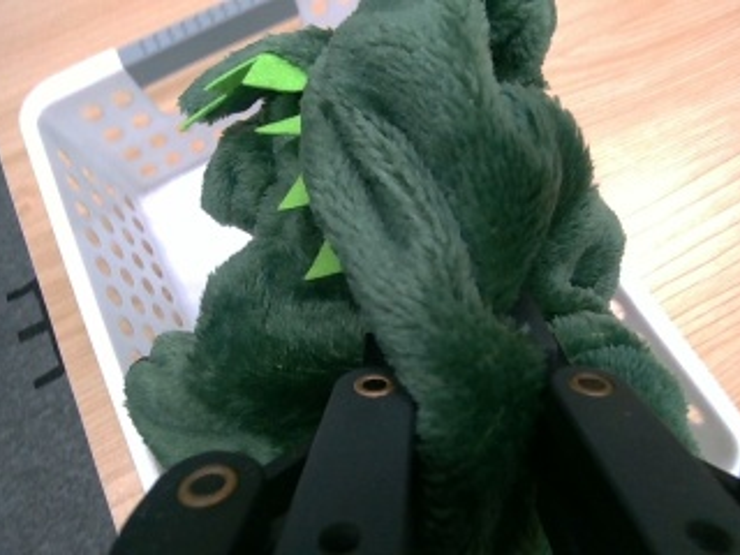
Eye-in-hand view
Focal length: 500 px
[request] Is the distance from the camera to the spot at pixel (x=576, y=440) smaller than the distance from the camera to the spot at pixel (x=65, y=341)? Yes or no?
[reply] Yes.
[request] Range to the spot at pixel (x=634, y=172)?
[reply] Roughly 25.6 centimetres.
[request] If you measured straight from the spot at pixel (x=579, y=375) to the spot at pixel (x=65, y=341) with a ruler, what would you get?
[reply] Roughly 26.4 centimetres.
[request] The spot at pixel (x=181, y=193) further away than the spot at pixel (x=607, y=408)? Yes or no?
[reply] Yes.
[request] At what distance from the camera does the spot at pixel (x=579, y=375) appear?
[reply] Roughly 7.3 centimetres.
